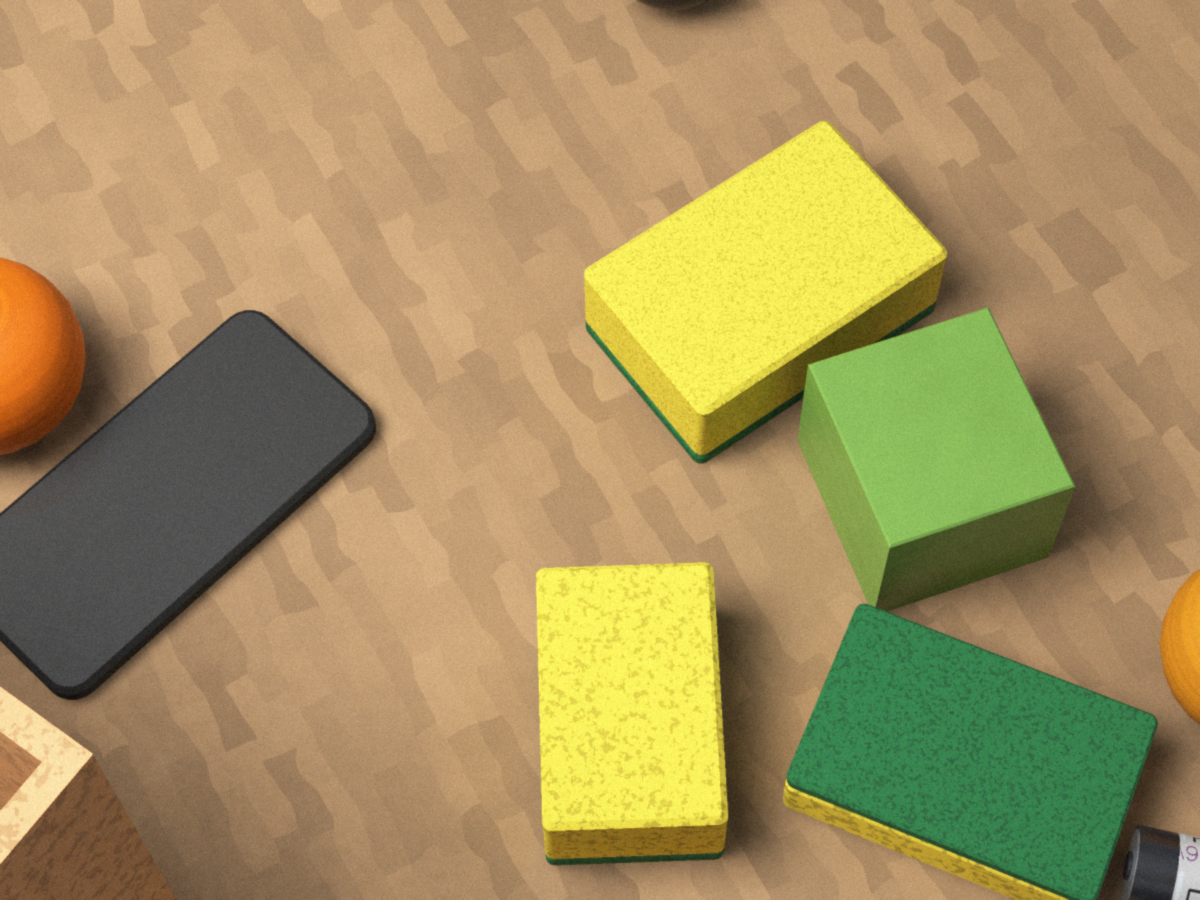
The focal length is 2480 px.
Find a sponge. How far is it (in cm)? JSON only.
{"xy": [969, 760], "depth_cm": 77.1}
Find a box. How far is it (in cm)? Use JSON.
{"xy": [932, 460], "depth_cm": 78.3}
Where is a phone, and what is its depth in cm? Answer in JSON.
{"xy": [169, 499], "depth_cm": 83.3}
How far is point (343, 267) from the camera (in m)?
0.882
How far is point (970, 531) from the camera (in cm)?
78.2
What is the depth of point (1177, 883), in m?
0.755
